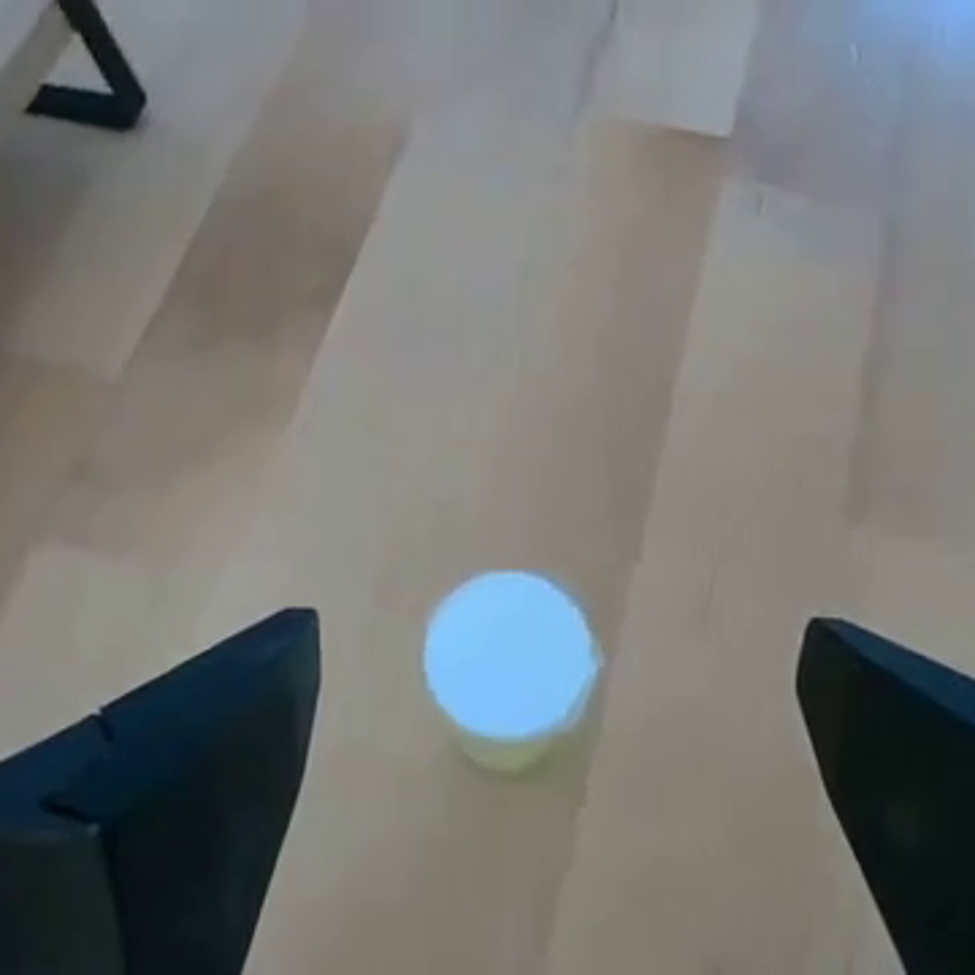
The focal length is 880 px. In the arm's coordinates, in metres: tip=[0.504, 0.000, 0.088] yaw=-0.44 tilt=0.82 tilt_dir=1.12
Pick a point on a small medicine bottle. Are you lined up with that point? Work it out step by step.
Small medicine bottle: at (513, 662)
Spot straight below the gripper: (545, 702)
Gap right in the image ≈ -0.005 m
Gap up in the image ≈ 0.005 m
Image right, in the arm's axes = (cos(yaw), sin(yaw)) = (cos(-0.44), sin(-0.44)) = (0.905, -0.426)
Image up, in the arm's axes = (-sin(yaw), cos(yaw)) = (0.426, 0.905)
Move = gap right × image right + gap up × image up = -0.005 × (0.905, -0.426) + 0.005 × (0.426, 0.905) = (-0.002, 0.007) m
Goal = tip + move = (0.504, 0.000) + (-0.002, 0.007) = (0.502, 0.007) m
Length of the move = √((-0.002)² + 0.007²) = 0.007 m
Lined up (within 0.02 m)? 0.007 < 0.02, so yes
